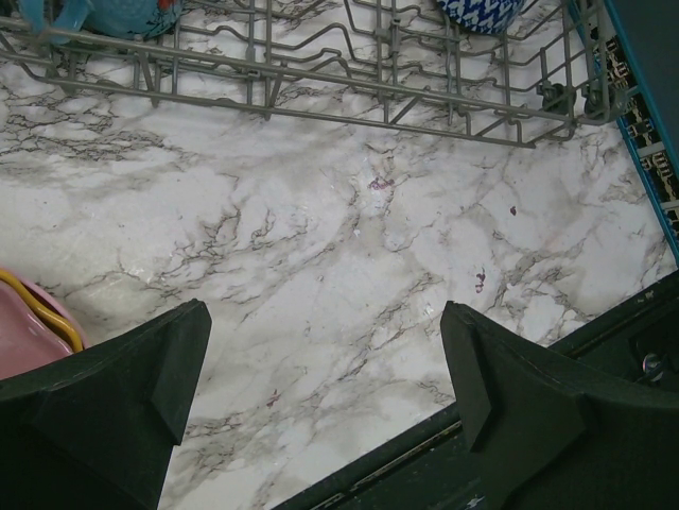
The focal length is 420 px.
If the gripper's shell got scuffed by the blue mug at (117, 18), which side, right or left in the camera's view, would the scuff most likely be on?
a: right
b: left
b
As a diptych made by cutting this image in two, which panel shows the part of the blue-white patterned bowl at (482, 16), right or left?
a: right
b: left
a
